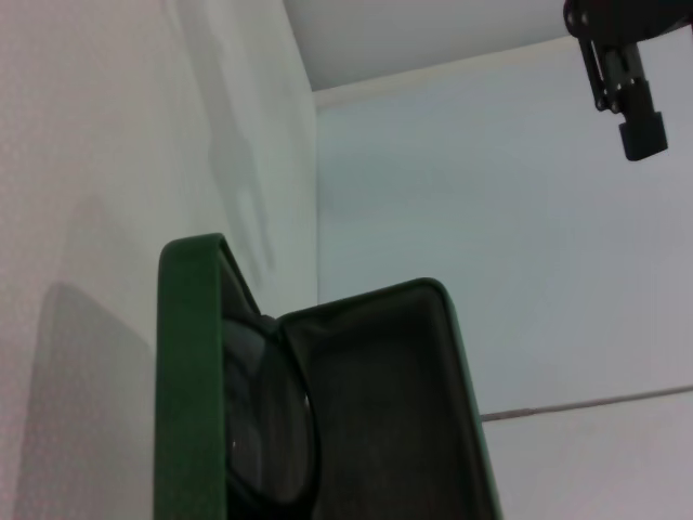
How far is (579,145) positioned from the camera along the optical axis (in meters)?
0.565

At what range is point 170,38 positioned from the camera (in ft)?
0.996

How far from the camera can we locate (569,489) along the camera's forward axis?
16.40 inches

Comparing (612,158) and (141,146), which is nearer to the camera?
(141,146)

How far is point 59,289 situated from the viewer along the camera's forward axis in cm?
19.1

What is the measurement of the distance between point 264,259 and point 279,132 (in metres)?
0.139

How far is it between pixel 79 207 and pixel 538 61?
53.3cm

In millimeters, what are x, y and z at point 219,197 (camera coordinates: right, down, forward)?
(-69, -33, 335)

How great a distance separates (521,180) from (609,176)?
0.069 m

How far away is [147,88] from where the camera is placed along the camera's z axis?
0.886 ft

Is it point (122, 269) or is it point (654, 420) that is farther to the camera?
point (654, 420)

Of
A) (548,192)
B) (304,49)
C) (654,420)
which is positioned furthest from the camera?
(304,49)

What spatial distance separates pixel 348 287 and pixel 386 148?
6.09 inches

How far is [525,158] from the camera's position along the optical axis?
57.4 centimetres

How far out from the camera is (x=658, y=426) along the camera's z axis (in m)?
0.422

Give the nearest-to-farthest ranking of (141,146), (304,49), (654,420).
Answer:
(141,146), (654,420), (304,49)

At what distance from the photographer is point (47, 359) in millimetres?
182

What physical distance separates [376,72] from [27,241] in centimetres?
55.0

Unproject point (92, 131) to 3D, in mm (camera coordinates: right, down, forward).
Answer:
(-87, -44, 221)

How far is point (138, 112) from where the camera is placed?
0.257 m

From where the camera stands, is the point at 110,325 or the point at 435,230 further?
the point at 435,230

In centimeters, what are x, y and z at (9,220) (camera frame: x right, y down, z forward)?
(-9.1, -1.1, 17.4)
